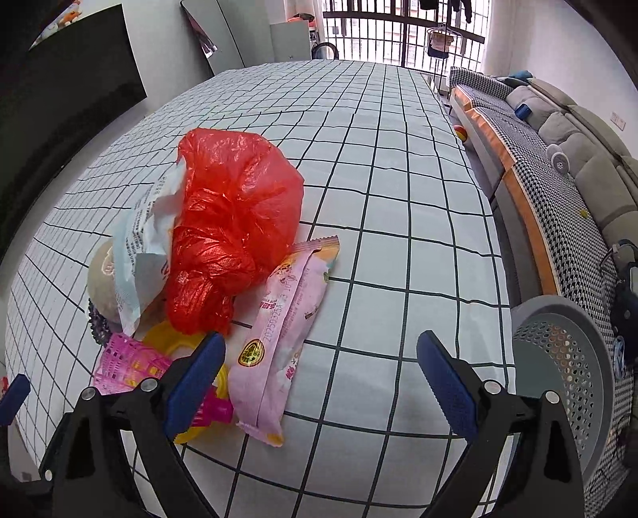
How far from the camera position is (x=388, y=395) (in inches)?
4.87

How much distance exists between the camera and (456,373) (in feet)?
0.24

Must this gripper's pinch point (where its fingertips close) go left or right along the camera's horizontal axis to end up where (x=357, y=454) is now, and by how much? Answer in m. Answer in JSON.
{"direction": "right", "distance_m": 0.019}

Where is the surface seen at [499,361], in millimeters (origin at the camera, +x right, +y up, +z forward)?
(117, -58, 120)

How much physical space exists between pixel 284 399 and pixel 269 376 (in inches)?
0.82

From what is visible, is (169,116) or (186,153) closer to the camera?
(186,153)

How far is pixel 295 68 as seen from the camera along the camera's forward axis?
57.8 cm

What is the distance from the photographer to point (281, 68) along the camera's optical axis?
605mm

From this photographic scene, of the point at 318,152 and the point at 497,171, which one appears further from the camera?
the point at 497,171

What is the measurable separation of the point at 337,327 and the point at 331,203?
0.364ft

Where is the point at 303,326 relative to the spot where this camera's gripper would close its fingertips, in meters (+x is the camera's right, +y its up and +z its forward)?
(-0.010, 0.006, 0.005)

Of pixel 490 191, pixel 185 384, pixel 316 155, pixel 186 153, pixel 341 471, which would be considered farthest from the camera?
pixel 490 191

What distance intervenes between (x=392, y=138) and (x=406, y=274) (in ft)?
0.67

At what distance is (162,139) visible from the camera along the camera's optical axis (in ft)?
1.14

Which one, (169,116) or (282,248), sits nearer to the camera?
(282,248)

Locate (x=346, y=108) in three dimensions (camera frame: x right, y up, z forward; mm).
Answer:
(43, 267, 335)

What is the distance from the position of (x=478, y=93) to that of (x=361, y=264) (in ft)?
8.28

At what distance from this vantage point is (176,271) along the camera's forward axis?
116 millimetres

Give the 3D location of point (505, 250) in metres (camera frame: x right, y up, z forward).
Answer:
(0.999, 0.113, 1.043)

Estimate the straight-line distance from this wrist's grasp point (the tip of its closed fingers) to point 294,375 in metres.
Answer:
0.03

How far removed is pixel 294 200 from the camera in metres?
0.16

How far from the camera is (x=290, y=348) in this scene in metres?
0.13

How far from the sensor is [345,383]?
0.13m

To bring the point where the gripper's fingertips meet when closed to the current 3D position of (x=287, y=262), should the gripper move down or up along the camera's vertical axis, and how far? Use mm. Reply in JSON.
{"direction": "up", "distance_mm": 42}

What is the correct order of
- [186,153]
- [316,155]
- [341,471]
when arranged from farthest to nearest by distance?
[316,155] → [186,153] → [341,471]

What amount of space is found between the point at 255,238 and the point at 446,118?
39.9cm

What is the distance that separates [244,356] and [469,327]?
0.14 metres
